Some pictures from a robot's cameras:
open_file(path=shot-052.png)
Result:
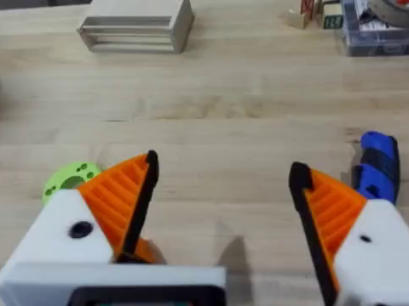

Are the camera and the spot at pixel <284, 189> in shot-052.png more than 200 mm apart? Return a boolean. True
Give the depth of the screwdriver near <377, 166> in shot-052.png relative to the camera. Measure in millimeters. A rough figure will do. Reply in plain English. That's 363 mm.
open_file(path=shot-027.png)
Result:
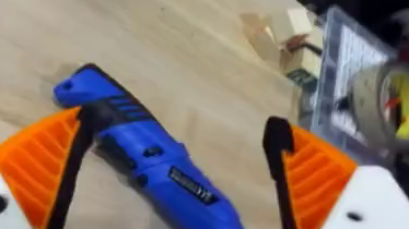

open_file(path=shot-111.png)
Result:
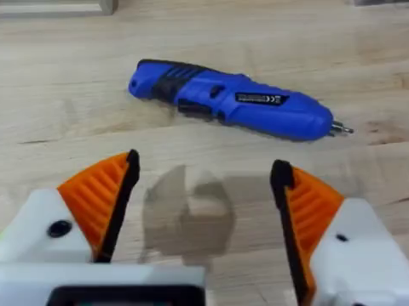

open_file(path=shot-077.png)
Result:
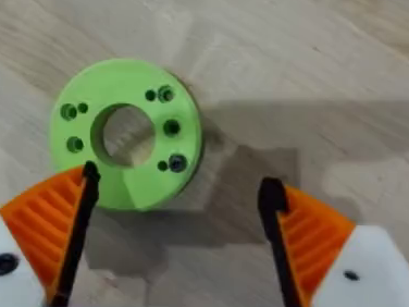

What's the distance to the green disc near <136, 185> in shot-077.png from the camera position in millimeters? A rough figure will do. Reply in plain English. It's 223 mm away.
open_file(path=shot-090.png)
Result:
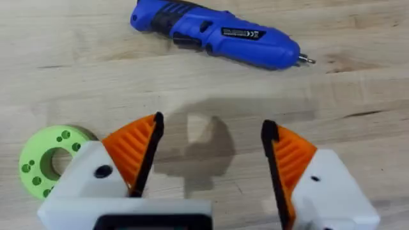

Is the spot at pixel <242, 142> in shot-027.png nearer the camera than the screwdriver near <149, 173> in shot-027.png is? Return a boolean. False
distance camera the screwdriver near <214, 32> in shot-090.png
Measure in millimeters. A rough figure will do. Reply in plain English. Depth: 268 mm.
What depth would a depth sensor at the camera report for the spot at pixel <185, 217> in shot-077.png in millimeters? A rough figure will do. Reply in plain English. Estimated at 243 mm.
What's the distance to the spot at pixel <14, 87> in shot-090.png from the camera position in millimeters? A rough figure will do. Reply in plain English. It's 294 mm away.
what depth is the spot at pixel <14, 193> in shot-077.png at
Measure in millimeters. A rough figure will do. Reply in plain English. That's 246 mm.
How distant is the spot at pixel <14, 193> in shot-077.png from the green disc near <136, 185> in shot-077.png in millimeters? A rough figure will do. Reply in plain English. ~86 mm
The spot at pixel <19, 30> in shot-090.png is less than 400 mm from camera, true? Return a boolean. True
